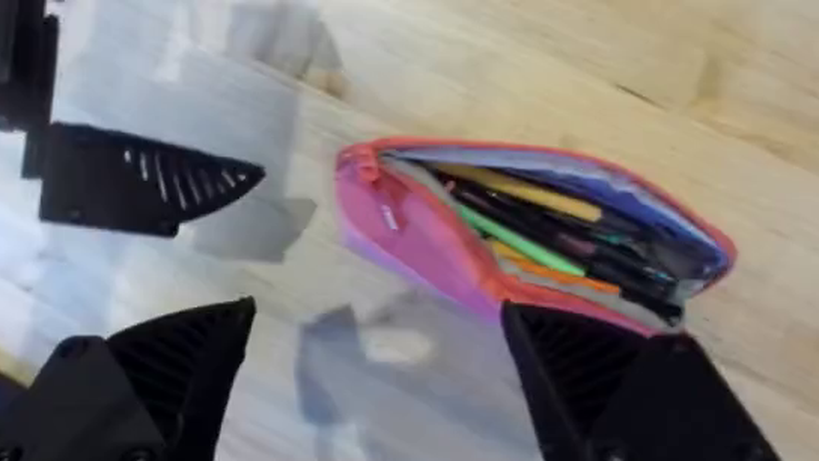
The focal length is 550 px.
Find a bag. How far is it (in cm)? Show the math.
Pixel: (527, 225)
Opposite edges: (342, 212), (736, 257)
Span in the image = sqrt((736 - 342)^2 + (257 - 212)^2) = 397 px
True span: about 21.5 cm
Depth = focal length * true span / span in the image = 550 * 21.5 / 397 = 29.8 cm
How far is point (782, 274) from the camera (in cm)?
35.0
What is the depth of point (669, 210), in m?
0.27
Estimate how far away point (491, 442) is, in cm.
36.1
